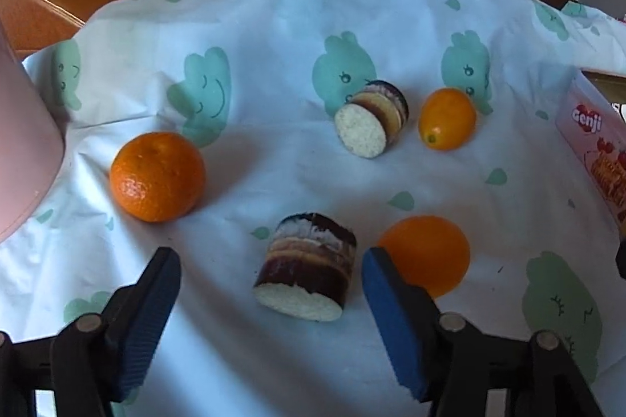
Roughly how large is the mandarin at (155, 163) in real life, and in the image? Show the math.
Real size ≈ 4.4 cm
Edges: (150, 132), (165, 222)
Apparent size = √((165 - 150)² + (222 - 132)²) = 91 px
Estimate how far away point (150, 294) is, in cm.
8.5
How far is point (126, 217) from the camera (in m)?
0.157
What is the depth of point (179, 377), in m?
0.109
